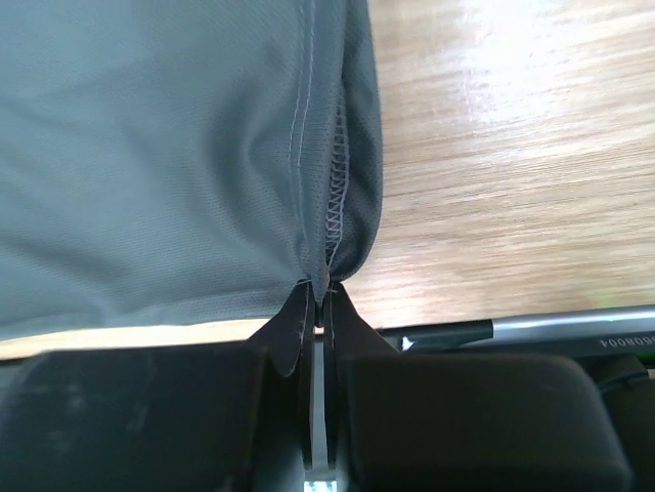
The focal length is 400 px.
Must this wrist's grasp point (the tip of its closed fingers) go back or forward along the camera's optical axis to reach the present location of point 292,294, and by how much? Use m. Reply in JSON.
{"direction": "back", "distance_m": 0.020}

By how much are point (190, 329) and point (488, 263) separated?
0.137 meters

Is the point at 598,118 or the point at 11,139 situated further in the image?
the point at 11,139

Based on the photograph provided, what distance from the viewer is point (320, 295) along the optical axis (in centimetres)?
12.7

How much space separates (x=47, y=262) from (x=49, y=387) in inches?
6.67

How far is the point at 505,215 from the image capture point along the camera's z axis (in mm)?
144

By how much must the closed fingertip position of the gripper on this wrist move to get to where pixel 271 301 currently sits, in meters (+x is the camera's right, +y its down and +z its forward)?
(-0.021, 0.006, 0.020)

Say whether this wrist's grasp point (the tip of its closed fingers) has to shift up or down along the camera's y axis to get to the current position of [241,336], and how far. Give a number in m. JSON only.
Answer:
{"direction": "down", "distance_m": 0.025}

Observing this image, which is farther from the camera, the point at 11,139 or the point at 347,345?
the point at 11,139

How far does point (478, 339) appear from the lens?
17.2cm

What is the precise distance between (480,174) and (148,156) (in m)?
0.118

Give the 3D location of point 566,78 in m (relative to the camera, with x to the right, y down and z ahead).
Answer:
(0.072, -0.050, 0.119)

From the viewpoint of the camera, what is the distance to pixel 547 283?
0.510 ft

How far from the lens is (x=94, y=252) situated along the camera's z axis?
0.168 m

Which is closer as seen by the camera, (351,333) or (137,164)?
(351,333)

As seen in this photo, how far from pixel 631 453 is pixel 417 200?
11.4 cm

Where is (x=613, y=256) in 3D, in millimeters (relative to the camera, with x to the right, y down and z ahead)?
(105, 4, 147)

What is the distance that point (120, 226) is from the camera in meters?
0.161

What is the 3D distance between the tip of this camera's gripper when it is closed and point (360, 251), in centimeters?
2.2

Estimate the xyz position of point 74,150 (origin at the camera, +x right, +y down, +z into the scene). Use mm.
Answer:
(-94, -35, 147)

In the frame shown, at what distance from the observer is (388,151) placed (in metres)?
0.137

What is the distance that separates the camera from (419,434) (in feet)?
0.100

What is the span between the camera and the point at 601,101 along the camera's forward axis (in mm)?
122

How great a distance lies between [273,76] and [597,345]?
16.2cm

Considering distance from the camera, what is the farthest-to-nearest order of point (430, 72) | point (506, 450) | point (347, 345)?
point (430, 72) > point (347, 345) > point (506, 450)

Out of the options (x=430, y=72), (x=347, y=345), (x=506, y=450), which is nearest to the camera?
(x=506, y=450)

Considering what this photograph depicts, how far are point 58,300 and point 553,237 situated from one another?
21.2 centimetres
